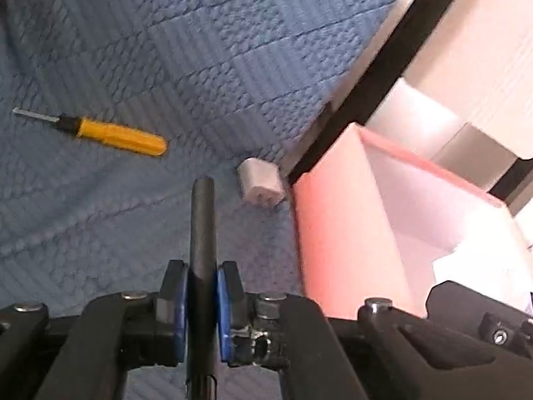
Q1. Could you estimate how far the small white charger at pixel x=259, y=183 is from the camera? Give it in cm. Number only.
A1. 51.9

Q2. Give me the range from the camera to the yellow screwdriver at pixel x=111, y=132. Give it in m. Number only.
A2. 0.478

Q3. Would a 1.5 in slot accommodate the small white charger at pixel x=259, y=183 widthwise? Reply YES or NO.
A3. NO

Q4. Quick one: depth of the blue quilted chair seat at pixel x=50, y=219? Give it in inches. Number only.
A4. 15.1

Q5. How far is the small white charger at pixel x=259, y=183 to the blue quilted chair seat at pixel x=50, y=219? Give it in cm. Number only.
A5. 23.3

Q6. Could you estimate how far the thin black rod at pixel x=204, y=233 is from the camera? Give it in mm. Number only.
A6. 148

